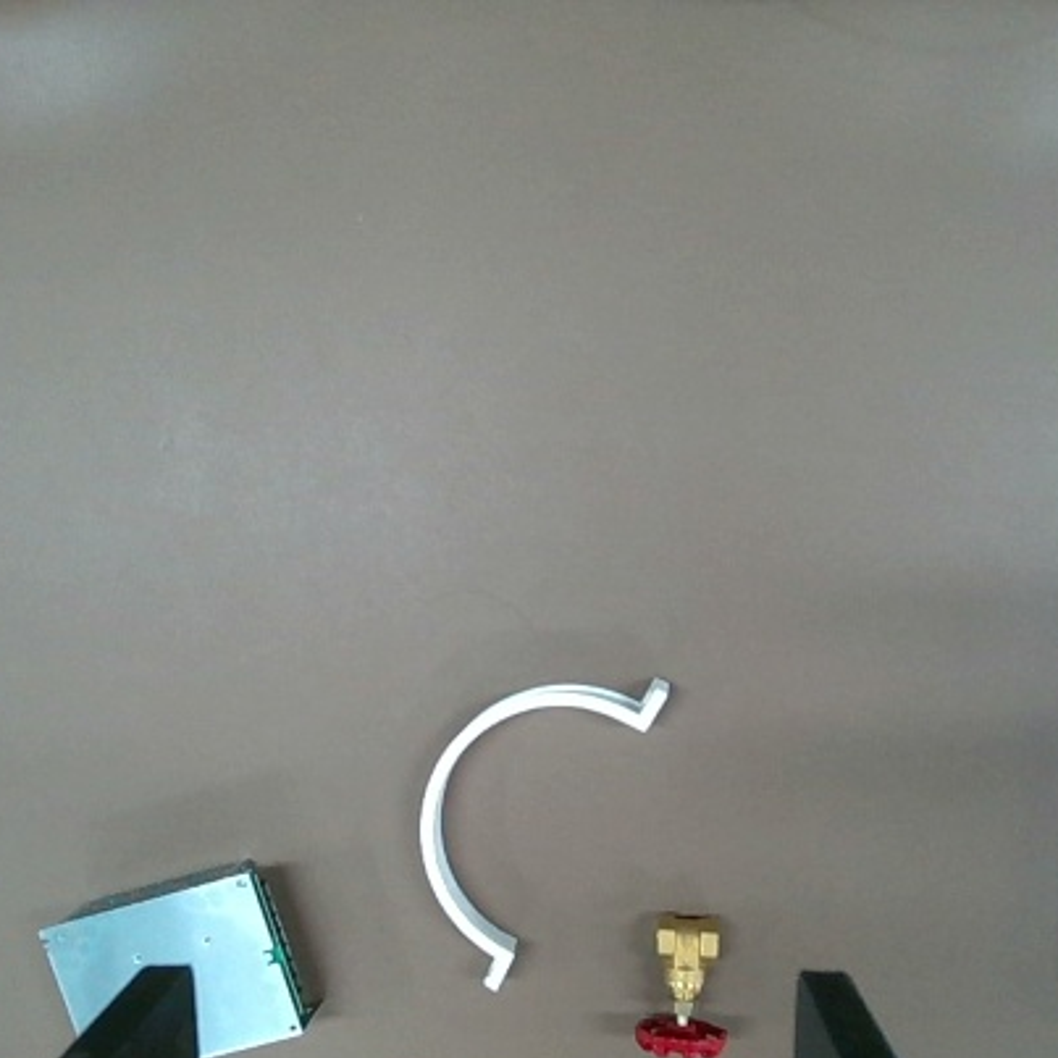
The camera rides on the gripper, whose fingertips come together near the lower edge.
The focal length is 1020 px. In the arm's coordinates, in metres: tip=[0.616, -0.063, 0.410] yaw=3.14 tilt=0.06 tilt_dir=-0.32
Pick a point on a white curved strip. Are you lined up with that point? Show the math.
White curved strip: at (489, 938)
Spot straight below the gripper: (581, 705)
Offset right in the picture ≈ -0.055 m
Offset up in the picture ≈ -0.132 m
Picture right, in the arm's axes = (cos(yaw), sin(yaw)) = (cos(3.14), sin(3.14)) = (-1.000, 0.002)
Picture up, in the arm's axes = (-sin(yaw), cos(yaw)) = (-0.002, -1.000)
Move = offset right * picture right + offset up * picture up = -0.055 * (-1.000, 0.002) + (-0.132) * (-0.002, -1.000) = (0.055, 0.132) m
Goal = tip + move = (0.616, -0.063) + (0.055, 0.132) = (0.671, 0.069) m
Length of the move = sqrt(0.055^2 + 0.132^2) = 0.143 m
Lined up (within 0.02 m)? 0.143 >= 0.02, so no
